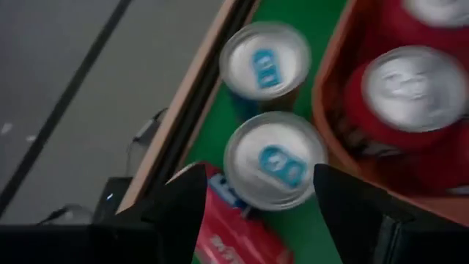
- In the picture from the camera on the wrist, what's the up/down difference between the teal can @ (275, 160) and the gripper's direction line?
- Up: 0.001m
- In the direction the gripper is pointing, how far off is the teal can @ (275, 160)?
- 0.014m
